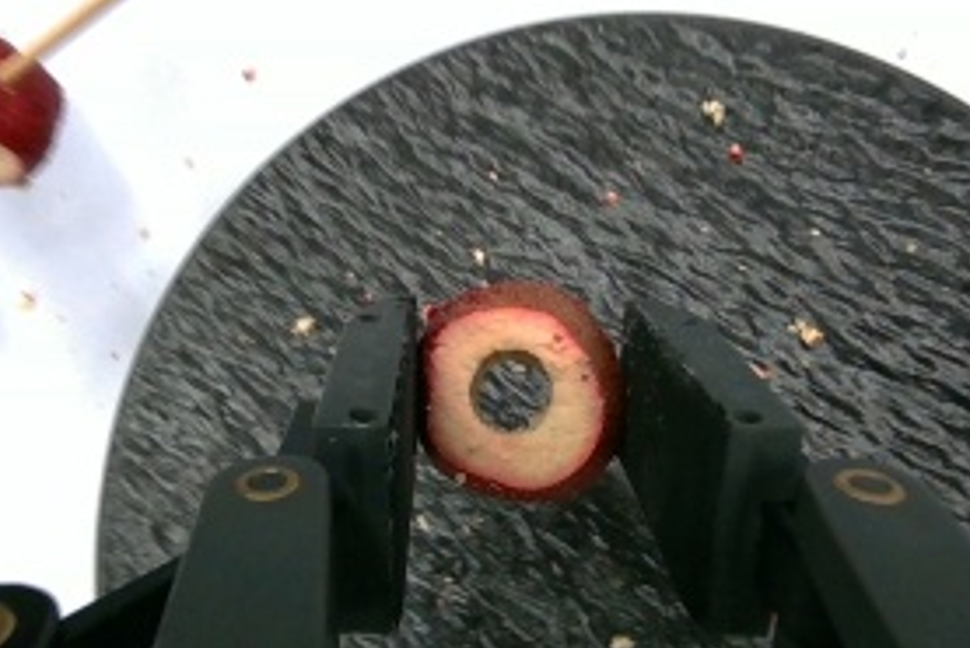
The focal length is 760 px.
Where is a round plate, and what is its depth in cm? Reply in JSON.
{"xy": [523, 162], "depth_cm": 17.6}
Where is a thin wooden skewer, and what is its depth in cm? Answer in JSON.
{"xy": [15, 68], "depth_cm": 13.3}
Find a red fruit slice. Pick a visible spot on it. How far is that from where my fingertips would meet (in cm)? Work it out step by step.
Where the fingertips would meet: pixel (513, 348), depth ≈ 11.2 cm
Red fruit slice: pixel (520, 320), depth ≈ 8.4 cm
Ahead = object depth - fingertip depth = 8.4 - 11.2 = -2.8 cm
Right of the fingertips ≈ -0.2 cm
Down from the fingertips ≈ -0.5 cm
Total distance = √(ahead² + right² + down²) = √((-2.8)² + (-0.2)² + (-0.5)²) = 2.9 cm
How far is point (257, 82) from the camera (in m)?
0.224
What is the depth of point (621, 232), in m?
0.168
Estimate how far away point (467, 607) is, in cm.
15.4
